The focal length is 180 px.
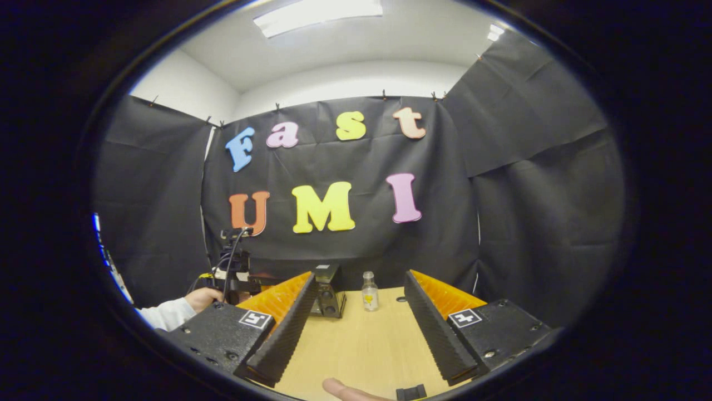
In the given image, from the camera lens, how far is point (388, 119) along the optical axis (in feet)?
3.730

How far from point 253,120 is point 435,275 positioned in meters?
1.869

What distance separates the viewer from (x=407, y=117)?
3.694ft

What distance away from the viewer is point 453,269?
901 millimetres

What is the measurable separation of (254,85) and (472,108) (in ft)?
9.490

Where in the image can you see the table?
[361, 345]

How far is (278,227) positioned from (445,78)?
238.0 cm

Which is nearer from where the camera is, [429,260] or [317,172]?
[429,260]

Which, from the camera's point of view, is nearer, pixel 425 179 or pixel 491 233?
pixel 491 233

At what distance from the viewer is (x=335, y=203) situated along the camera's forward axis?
1029 millimetres

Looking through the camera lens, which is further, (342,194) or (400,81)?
(400,81)

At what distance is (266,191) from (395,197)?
807 mm

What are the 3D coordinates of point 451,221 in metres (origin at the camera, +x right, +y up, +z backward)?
(0.557, -0.120, -0.950)

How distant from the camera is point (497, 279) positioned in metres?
0.670

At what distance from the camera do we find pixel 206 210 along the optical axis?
3.349 ft

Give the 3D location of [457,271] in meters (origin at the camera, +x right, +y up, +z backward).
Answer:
(0.608, -0.464, -0.894)

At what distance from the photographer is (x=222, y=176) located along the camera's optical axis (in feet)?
3.551

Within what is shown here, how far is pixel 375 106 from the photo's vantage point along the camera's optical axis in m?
1.178
